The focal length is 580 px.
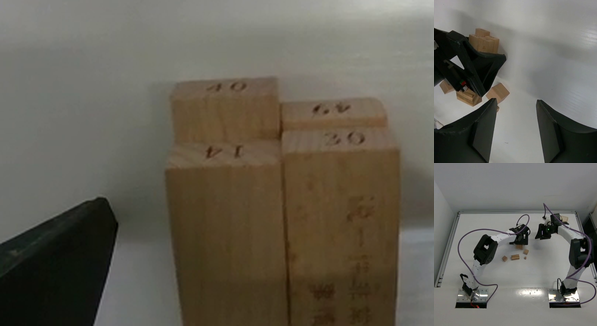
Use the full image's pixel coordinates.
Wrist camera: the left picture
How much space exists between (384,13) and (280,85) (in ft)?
0.10

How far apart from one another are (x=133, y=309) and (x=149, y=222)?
0.03 m

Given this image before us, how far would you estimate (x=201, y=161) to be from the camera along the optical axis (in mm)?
125

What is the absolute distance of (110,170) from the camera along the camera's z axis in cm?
15.5

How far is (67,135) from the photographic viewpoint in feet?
0.50

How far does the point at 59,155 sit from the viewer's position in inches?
6.08

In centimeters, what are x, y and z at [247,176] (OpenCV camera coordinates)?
(0.7, 0.3, 12.2)

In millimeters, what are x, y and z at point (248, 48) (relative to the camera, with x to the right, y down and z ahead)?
(8, -28, 139)

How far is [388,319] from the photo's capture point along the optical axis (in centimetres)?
13.1

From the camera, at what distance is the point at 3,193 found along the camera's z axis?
160mm

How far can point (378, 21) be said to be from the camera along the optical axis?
0.436 ft

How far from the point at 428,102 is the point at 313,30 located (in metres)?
0.03

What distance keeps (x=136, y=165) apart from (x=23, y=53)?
0.125 ft

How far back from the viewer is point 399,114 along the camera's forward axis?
0.463 feet

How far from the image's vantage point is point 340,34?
13.5cm

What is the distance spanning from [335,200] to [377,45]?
41mm

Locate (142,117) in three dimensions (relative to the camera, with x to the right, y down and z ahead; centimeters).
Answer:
(-1.8, -1.2, 14.8)

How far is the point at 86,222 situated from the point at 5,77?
4.2cm

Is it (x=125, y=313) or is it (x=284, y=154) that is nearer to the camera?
(x=284, y=154)
